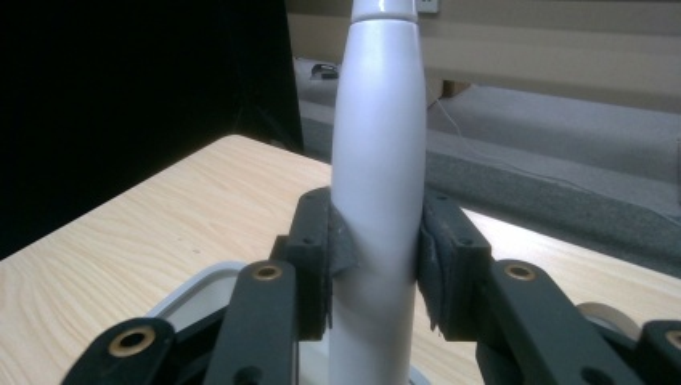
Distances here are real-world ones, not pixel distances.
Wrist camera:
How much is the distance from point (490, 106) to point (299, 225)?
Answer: 258.6 centimeters
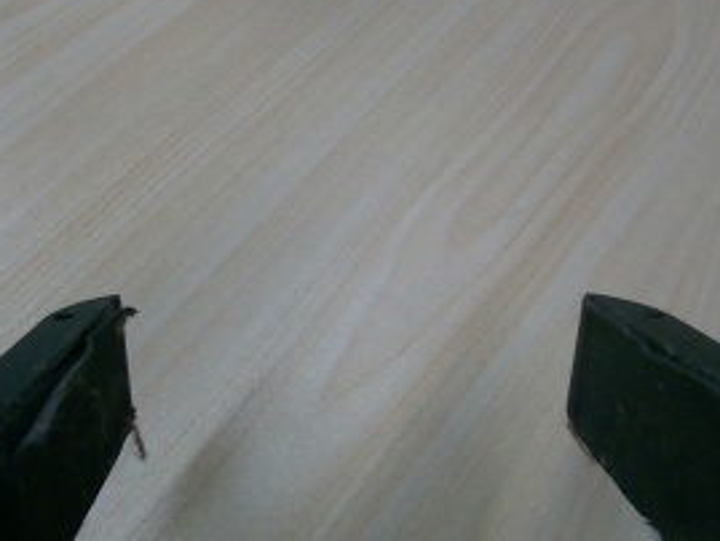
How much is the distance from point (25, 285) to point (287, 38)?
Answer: 11.0 centimeters
